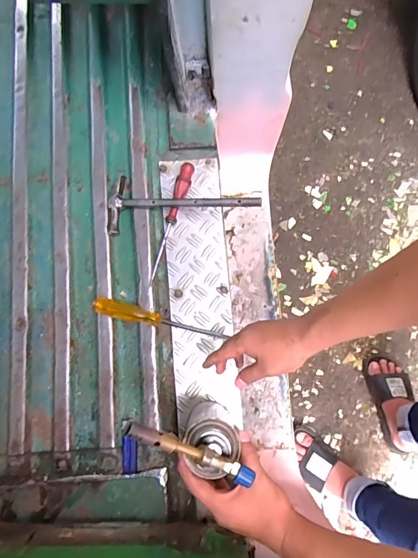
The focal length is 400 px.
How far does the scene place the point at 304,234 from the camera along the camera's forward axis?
1.207 meters

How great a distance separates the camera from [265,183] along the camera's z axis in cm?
88.6

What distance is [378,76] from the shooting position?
1.399m

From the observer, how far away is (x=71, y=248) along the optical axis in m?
0.673

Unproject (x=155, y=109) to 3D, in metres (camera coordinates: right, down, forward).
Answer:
(-0.096, -0.305, 0.717)

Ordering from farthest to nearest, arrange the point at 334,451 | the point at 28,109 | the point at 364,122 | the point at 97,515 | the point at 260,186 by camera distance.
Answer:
the point at 364,122
the point at 334,451
the point at 260,186
the point at 28,109
the point at 97,515

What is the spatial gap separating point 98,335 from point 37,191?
0.898 feet

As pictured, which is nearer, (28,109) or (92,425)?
(92,425)

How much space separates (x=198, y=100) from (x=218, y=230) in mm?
233

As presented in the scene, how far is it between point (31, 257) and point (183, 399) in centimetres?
34.5

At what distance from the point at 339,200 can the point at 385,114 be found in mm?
349

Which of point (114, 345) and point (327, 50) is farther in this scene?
point (327, 50)

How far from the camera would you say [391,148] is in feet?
4.203

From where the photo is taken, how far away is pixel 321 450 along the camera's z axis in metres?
1.013

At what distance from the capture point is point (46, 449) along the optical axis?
2.017ft

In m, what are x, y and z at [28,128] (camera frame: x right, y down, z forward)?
(-0.323, -0.269, 0.716)

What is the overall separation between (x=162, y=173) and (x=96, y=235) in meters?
0.156

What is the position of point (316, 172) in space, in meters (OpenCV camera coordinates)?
(0.335, -0.333, 1.249)

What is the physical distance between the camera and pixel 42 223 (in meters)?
0.684

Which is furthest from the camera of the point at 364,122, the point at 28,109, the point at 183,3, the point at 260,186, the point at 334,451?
the point at 364,122

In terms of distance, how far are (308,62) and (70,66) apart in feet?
3.006

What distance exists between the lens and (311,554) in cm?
39.7

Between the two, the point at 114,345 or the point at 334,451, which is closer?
the point at 114,345
